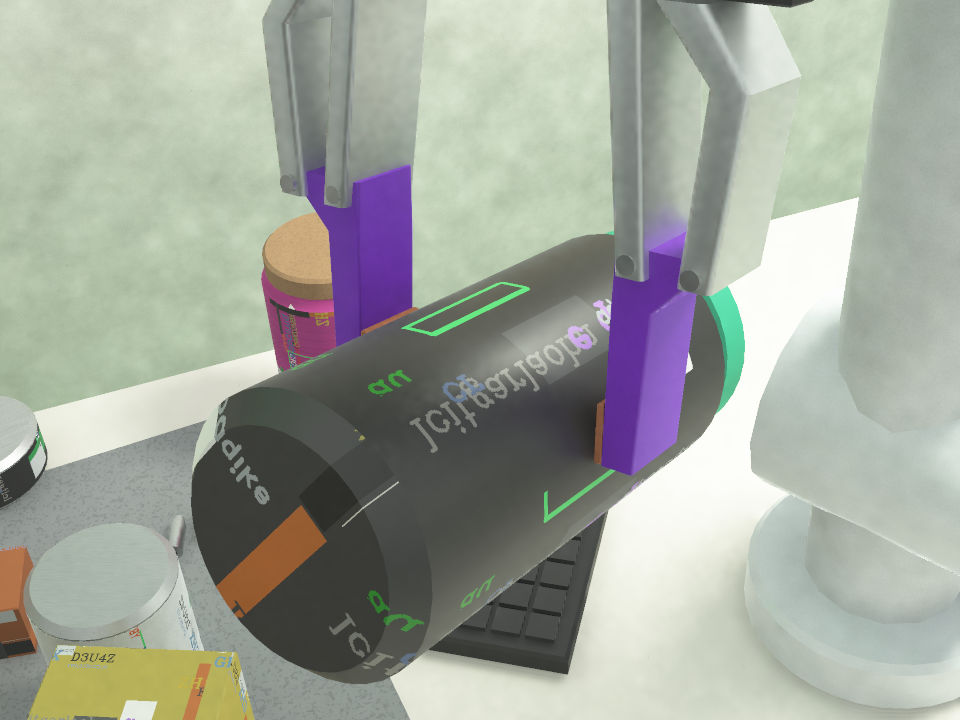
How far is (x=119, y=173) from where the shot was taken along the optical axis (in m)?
1.13

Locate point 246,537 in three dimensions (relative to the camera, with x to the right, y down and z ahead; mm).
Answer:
(-49, 37, 280)

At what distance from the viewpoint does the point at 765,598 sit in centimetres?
71.0

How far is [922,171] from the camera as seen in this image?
53.0 cm

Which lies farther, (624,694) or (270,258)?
(270,258)

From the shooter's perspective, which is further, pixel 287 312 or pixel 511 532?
pixel 287 312

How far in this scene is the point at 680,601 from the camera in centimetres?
75.3

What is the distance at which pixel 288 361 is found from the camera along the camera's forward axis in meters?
0.81

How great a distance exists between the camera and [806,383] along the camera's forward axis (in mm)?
635

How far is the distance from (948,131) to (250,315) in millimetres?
850

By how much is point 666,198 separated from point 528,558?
84 mm

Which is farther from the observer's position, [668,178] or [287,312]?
[287,312]

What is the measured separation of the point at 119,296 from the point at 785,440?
28.95 inches

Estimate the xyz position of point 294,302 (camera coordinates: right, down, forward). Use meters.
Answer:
(-0.107, -0.033, 0.772)

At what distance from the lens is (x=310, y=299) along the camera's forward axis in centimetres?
76.7

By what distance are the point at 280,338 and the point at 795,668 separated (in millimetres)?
348

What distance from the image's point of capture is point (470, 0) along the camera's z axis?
1.15 metres

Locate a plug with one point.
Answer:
(177, 534)
